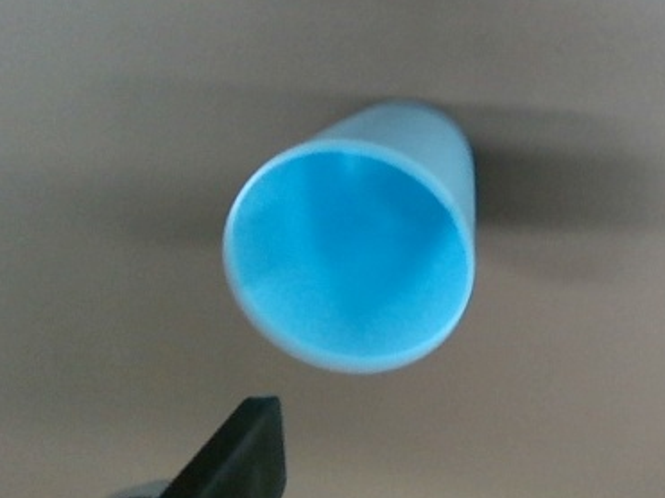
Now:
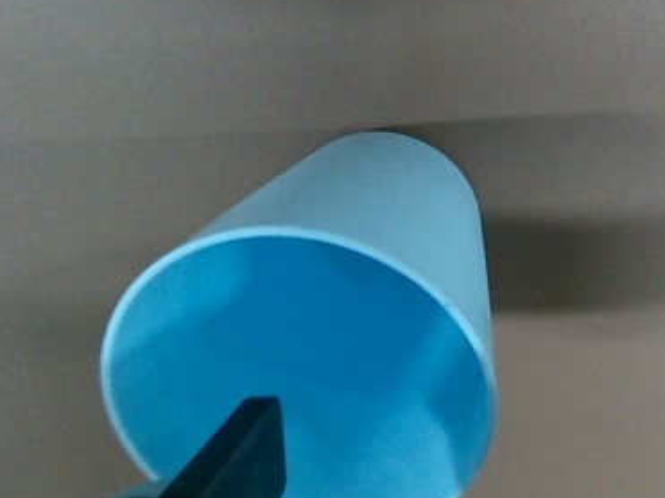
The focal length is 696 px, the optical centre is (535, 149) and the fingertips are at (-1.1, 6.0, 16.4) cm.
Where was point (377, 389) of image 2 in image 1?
[392, 273]
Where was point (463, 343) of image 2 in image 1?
[457, 243]
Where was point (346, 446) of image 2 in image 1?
[369, 303]
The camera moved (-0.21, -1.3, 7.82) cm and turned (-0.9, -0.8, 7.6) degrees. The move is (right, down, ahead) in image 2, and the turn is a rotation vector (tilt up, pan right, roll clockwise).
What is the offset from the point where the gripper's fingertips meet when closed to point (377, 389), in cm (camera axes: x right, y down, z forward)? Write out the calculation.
In image 1: (392, 273)
Lens distortion: small
With the camera's turn undone = (392, 273) rotated by (0.9, 0.8, -7.6) degrees = (419, 279)
Parallax in y = 279 − 389 = -110 px
Pixels from centre = 279 − 149 = 130 px
Depth = (focal length × move down − pixels from centre × move ahead) / parallax = (696 × (-1.3) − 130 × 7.82) / (-110) = (-904.8 − 1016.6) / (-110) = -1921.4 / (-110) = 17.5 cm
Right of the camera = (x − centre x) × depth / focal length = (377 − 535) × 17.5 / 696 = -4.0 cm
Down from the camera = (y − centre y) × depth / focal length = (389 − 149) × 17.5 / 696 = 6.0 cm
Offset = (right, down, depth) − fingertips = (-4.0, 6.0, 17.5) − (-1.1, 6.0, 16.4) = (-2.9, 0.0, 1.1) cm
If I closed now, would that point be between the fingertips? maybe
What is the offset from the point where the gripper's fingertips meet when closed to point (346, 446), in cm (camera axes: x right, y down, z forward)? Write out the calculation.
In image 1: (369, 303)
Lens distortion: small
With the camera's turn undone = (369, 303) rotated by (0.9, 0.8, -7.6) degrees = (401, 311)
Parallax in y = 311 − 446 = -135 px
Pixels from centre = 311 − 149 = 162 px
Depth = (focal length × move down − pixels from centre × move ahead) / parallax = (696 × (-1.3) − 162 × 7.82) / (-135) = (-904.8 − 1266.84) / (-135) = -2171.64 / (-135) = 16.1 cm
Right of the camera = (x − centre x) × depth / focal length = (346 − 535) × 16.1 / 696 = -4.4 cm
Down from the camera = (y − centre y) × depth / focal length = (446 − 149) × 16.1 / 696 = 6.9 cm
Offset = (right, down, depth) − fingertips = (-4.4, 6.9, 16.1) − (-1.1, 6.0, 16.4) = (-3.3, 0.9, -0.3) cm
If I closed now, would that point be between the fingertips? maybe
